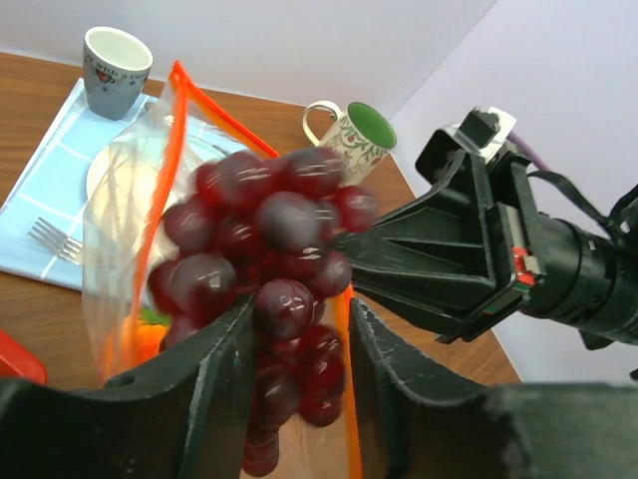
**Which of these is closer to the viewer: the spot at pixel (194, 450) or the spot at pixel (312, 132)?**
the spot at pixel (194, 450)

**Relative to the camera, is the spot at pixel (332, 117) nearer than the spot at pixel (4, 232)?**
no

**I'd like the distance from the camera to the spot at pixel (35, 305). Use cm. Round it.**
approx. 34 cm

**Which is further off, the spot at pixel (441, 101) or the spot at pixel (281, 348)?**
the spot at pixel (441, 101)

**Measure the spot at pixel (194, 450) to the spot at pixel (281, 348), straight line. Use cm. Round it.**
approx. 7 cm

**Straight-line distance, the spot at pixel (35, 305) to the spot at pixel (332, 117) in cm? Round it.**
approx. 61 cm

